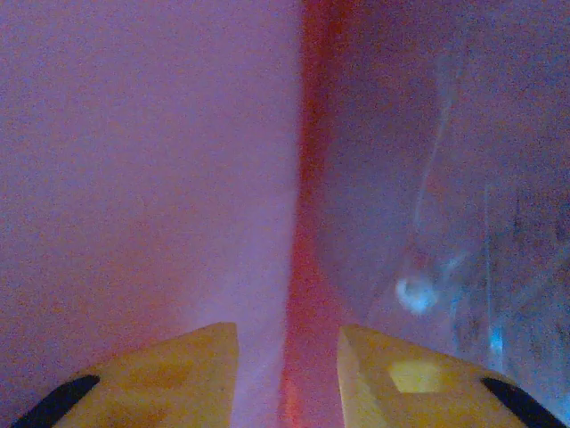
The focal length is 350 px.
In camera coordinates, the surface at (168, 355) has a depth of 0.072 metres.
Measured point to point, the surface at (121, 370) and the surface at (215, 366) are 0.018 metres apart.
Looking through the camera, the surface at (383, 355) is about 0.073 metres away.
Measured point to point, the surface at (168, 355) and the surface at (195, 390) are 0.015 metres apart.
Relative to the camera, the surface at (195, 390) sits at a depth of 0.060 metres.
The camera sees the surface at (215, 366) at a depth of 0.069 metres.
